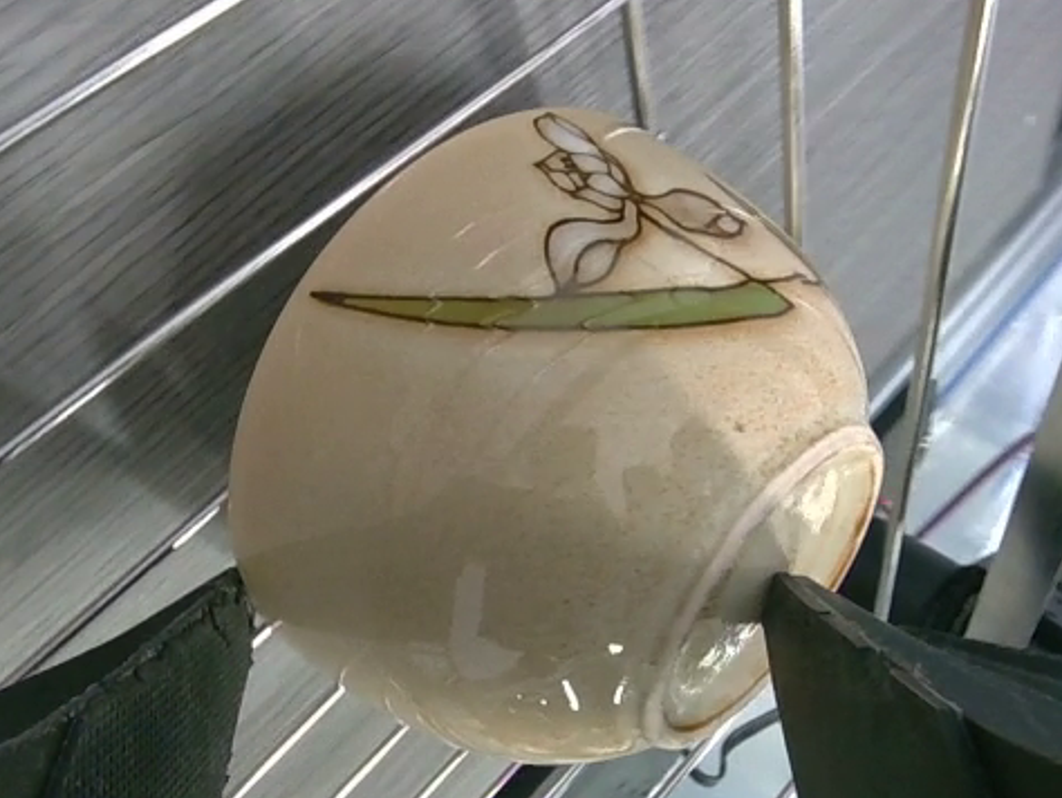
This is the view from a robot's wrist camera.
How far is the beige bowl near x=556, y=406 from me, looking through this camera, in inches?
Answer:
4.3 in
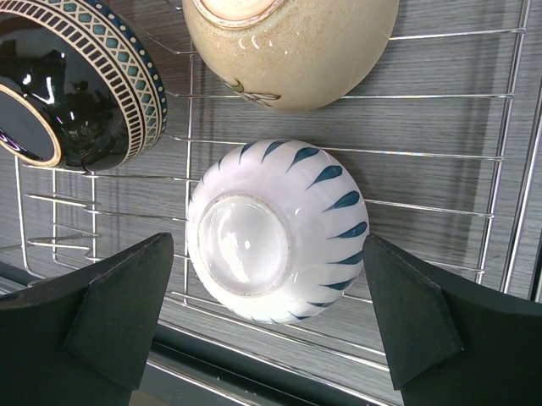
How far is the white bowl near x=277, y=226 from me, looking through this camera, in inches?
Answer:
6.3 in
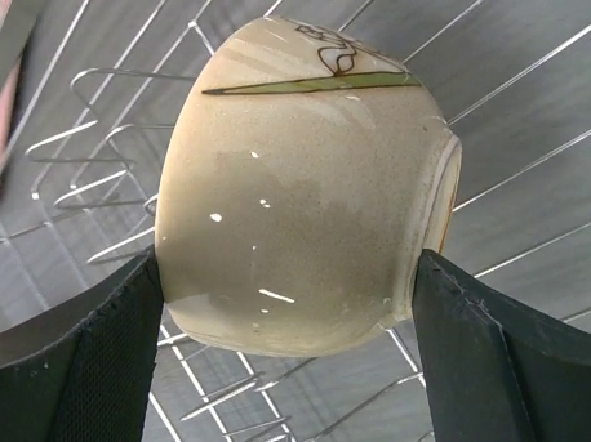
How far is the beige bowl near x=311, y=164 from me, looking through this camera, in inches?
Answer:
4.9 in
